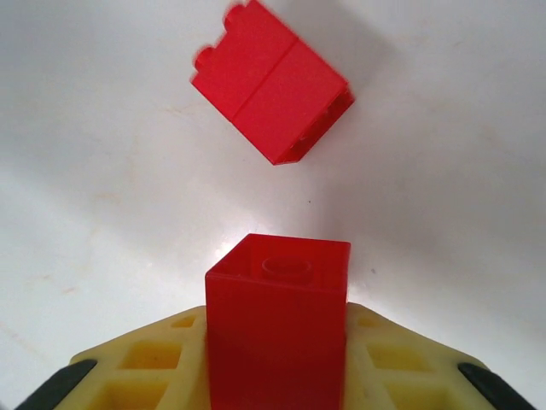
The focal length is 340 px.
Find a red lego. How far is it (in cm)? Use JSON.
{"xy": [270, 84], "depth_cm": 9.8}
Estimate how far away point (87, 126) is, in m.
0.16
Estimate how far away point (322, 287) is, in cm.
7.2
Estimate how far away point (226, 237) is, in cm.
14.5
